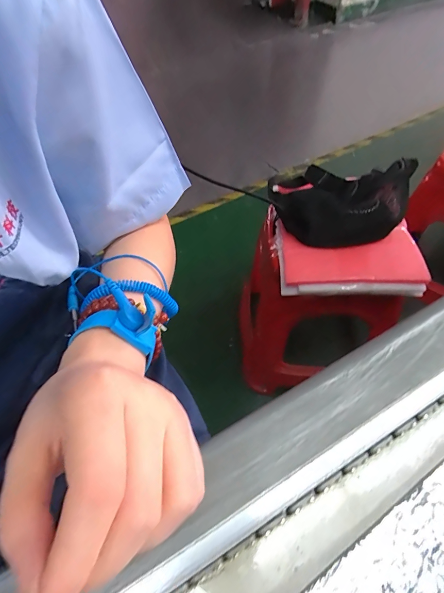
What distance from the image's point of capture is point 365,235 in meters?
0.605

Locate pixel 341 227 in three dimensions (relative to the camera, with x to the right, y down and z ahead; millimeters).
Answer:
(220, -127, 614)

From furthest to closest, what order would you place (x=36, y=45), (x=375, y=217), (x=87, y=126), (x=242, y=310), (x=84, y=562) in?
(x=242, y=310) → (x=375, y=217) → (x=87, y=126) → (x=36, y=45) → (x=84, y=562)

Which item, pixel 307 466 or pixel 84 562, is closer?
pixel 84 562

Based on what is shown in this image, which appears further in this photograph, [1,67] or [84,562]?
[1,67]

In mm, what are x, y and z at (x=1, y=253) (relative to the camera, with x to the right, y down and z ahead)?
(-135, -26, 206)

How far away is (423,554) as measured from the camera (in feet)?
0.775

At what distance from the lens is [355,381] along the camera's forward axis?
199 millimetres

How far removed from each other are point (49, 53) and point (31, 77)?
0.050 ft

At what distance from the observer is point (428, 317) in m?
0.223

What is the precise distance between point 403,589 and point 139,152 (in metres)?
0.360

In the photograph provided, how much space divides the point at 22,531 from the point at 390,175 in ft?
2.363

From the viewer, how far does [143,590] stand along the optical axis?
15.2cm

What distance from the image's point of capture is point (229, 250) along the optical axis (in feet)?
5.350

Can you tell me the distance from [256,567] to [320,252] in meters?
0.508

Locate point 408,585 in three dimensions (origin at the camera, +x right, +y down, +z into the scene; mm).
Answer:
(126, 195, 226)

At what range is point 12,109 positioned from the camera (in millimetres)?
173

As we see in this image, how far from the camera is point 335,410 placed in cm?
19.0

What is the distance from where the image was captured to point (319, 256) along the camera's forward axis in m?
0.636

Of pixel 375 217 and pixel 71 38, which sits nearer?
pixel 71 38

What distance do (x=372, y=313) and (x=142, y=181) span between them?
0.561m

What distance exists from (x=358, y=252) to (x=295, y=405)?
19.47 inches

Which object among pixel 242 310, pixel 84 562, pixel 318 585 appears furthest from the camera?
pixel 242 310
